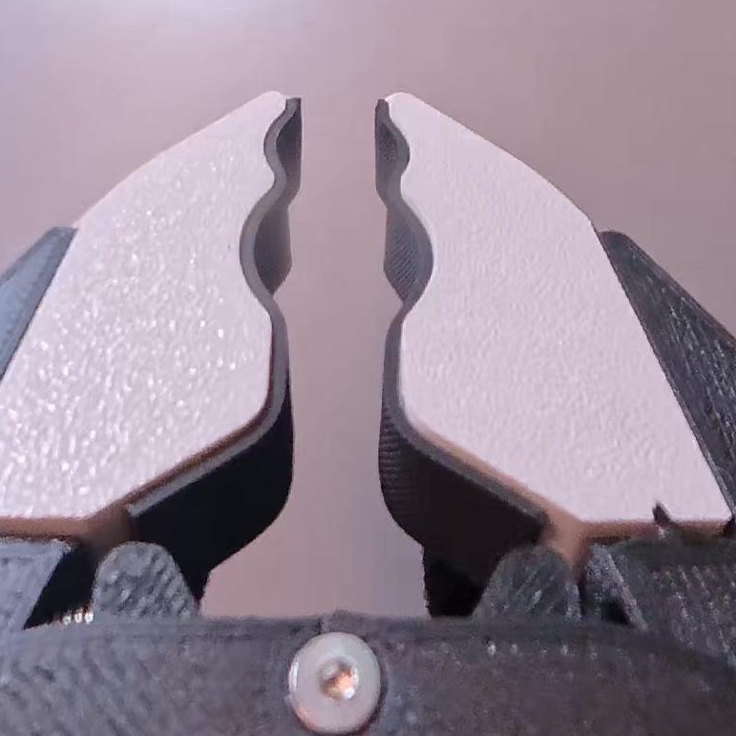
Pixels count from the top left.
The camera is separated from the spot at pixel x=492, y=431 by 7.6 cm.
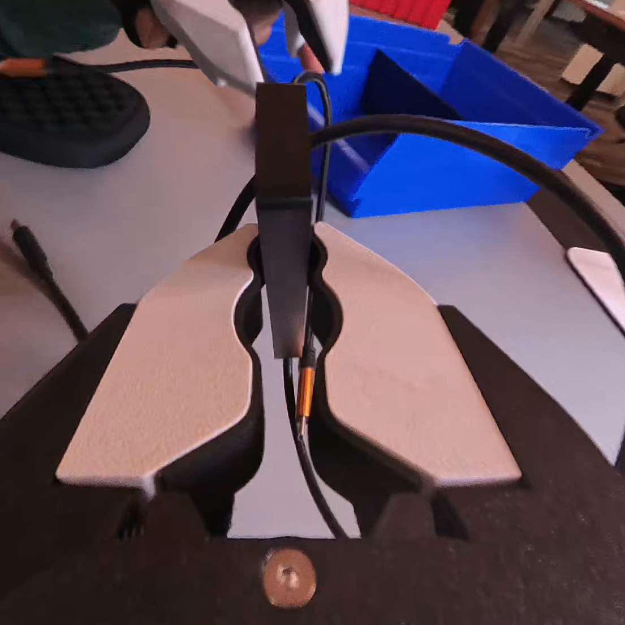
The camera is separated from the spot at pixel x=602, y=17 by 174.6 cm.
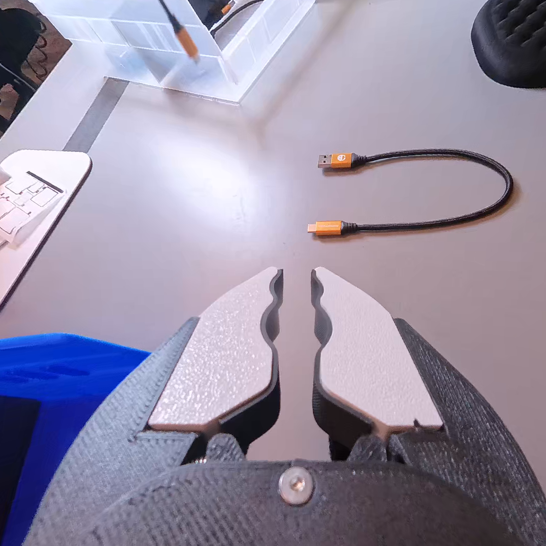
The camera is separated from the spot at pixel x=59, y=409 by 23.7 cm.
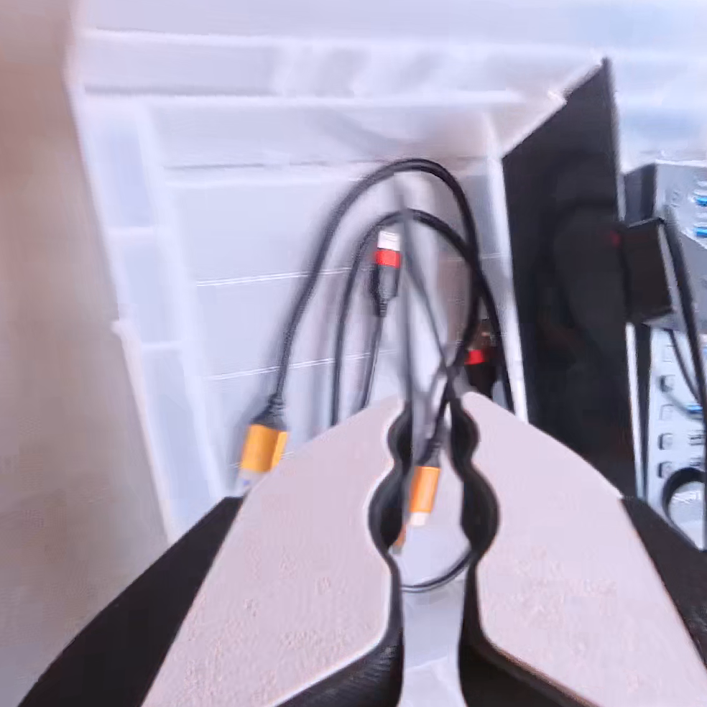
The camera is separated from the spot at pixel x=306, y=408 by 23.8 cm.
